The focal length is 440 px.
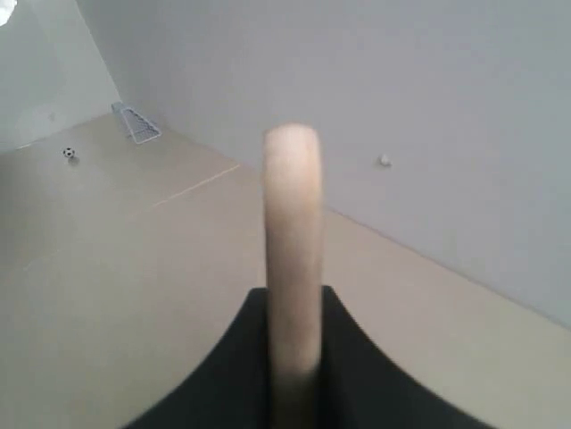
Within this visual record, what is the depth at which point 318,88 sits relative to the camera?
58.2 centimetres

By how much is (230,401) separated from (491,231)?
42.4 cm

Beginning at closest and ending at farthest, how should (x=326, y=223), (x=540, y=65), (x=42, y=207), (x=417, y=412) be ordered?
(x=417, y=412), (x=540, y=65), (x=326, y=223), (x=42, y=207)

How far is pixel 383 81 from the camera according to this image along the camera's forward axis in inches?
18.39

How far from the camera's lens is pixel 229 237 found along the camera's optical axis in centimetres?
73.2

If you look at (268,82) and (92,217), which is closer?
(268,82)

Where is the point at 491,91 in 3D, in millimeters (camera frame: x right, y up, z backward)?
(168, 86, -361)

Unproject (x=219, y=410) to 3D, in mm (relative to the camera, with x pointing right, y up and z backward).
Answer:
(-10, -32, -67)

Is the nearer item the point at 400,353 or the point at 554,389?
the point at 554,389

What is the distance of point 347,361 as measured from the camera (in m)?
0.082

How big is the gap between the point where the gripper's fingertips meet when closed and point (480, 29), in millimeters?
314

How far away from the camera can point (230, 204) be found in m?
0.842

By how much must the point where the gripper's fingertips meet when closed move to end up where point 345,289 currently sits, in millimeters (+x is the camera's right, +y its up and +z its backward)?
(74, -78, -420)

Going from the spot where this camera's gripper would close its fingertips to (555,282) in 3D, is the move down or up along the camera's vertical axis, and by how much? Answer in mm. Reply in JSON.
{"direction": "down", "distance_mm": 42}

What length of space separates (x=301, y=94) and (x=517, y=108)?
0.332 meters

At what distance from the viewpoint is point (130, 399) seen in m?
0.479

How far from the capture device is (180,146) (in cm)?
128.3

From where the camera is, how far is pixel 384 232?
609mm

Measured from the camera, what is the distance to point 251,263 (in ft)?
2.119

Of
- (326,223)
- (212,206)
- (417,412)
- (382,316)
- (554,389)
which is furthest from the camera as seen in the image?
(212,206)

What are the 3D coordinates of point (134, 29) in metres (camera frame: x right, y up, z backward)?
(-0.431, 0.482, -1.275)

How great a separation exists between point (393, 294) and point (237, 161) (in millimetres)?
600

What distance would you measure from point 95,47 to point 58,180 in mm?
946

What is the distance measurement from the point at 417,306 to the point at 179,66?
0.833 m

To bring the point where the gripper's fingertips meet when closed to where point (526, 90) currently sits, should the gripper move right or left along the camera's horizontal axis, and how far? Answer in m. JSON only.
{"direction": "right", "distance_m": 0.181}

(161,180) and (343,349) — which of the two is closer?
(343,349)

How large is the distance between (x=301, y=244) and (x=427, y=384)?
1.246 ft
